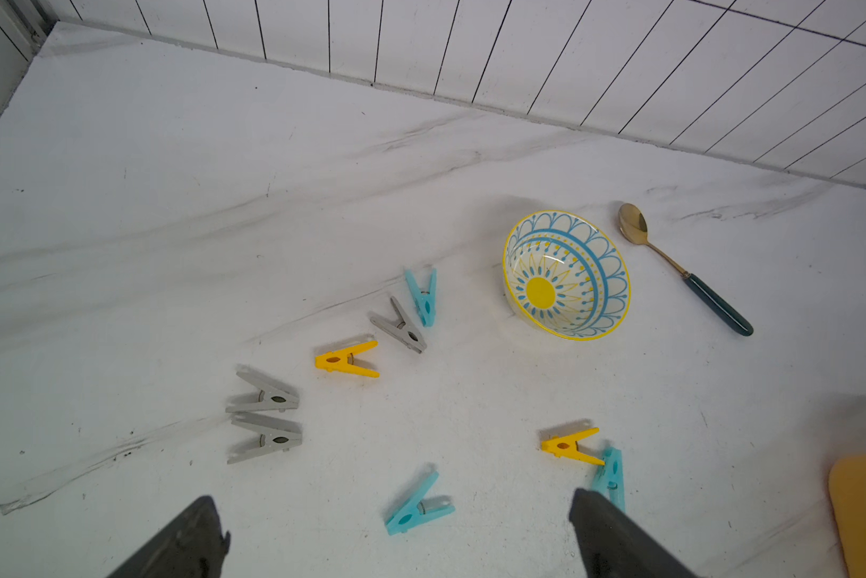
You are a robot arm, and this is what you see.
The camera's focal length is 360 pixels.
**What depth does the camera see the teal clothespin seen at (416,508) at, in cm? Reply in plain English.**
Maybe 28.1 centimetres.

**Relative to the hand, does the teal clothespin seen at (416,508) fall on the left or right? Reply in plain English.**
I'm going with right.

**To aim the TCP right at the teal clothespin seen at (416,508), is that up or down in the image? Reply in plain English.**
Down, in its own frame.

